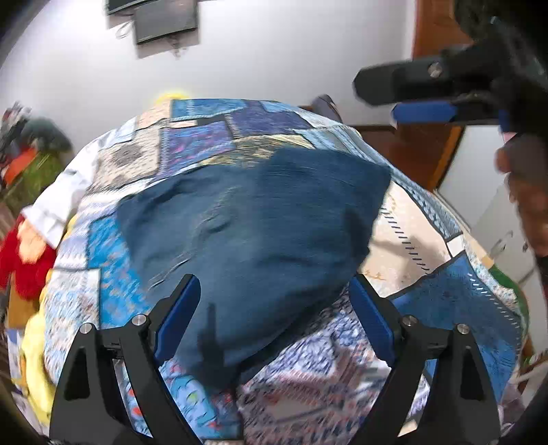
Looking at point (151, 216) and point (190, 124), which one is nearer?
point (151, 216)

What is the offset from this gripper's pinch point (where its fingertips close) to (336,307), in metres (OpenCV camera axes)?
(0.066, 0.057, 0.070)

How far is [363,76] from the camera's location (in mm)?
72

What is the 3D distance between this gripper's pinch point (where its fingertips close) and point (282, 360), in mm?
112

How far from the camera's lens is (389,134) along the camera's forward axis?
1904 millimetres

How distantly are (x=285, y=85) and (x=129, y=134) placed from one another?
1242 millimetres

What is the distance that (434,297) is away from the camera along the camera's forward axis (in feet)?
0.59

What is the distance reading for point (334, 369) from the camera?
6.06 inches

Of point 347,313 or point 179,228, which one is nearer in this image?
point 347,313

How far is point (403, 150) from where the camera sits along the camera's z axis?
1.69m

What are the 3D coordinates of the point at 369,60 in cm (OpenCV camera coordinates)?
(85.3, -142.3, 132.2)

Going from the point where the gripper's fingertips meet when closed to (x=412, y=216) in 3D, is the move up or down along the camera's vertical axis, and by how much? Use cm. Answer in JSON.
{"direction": "up", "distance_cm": 4.1}

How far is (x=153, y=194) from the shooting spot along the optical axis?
0.879 ft

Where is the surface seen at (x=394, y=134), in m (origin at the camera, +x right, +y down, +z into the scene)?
(1.340, -0.952, 1.916)

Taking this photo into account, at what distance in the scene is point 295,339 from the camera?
0.610 feet

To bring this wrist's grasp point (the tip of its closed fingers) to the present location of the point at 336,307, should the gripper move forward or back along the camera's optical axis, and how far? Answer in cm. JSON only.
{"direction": "forward", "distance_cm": 7.1}

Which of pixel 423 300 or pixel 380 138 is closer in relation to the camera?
pixel 423 300

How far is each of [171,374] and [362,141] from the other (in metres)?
0.60

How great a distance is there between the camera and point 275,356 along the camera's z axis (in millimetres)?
176

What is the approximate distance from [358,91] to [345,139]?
44.5 cm

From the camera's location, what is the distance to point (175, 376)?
0.557ft

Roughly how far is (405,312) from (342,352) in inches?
3.23

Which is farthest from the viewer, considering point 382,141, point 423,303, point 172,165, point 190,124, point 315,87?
point 382,141

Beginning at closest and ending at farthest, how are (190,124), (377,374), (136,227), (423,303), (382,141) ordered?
(377,374) < (423,303) < (136,227) < (190,124) < (382,141)

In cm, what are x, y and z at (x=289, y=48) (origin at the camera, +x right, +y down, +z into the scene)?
(11.2, -122.9, 112.7)

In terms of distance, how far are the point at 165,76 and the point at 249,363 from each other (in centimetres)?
151.9

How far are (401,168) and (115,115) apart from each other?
7.248 feet
